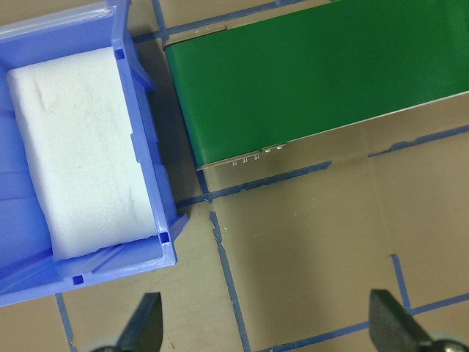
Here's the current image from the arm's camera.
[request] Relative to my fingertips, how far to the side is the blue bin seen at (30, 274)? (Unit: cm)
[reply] Left by 25.7 cm.
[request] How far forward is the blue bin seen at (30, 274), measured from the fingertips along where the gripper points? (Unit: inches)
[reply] Approx. 9.2 in.
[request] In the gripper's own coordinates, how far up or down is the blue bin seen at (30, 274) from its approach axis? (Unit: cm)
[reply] Down by 8.3 cm.
